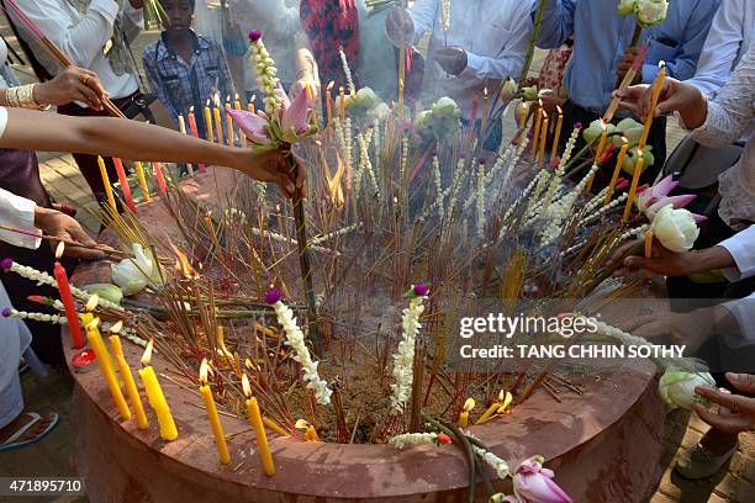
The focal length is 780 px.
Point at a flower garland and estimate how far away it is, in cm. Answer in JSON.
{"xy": [407, 348], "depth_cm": 97.6}
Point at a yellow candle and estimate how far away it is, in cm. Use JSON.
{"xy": [214, 416], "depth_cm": 93.4}
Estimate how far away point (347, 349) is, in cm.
129.6
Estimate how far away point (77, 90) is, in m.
1.494
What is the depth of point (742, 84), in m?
1.426
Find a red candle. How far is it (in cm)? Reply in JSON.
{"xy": [68, 301], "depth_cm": 111.6}
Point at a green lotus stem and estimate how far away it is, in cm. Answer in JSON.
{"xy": [304, 255], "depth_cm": 120.5}
